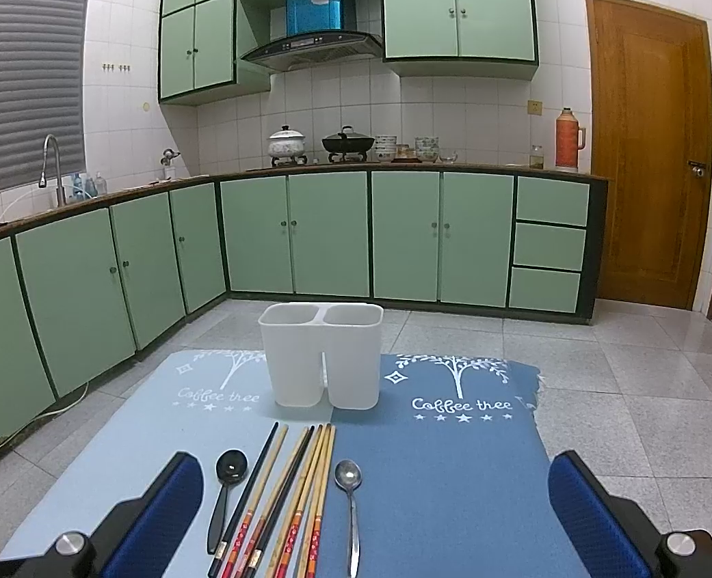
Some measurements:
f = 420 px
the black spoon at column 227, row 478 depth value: 0.40 m
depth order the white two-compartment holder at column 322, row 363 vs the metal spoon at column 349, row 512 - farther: the white two-compartment holder
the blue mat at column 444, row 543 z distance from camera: 0.32 m
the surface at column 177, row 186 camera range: 2.04 m
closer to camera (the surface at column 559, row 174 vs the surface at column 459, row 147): the surface at column 559, row 174
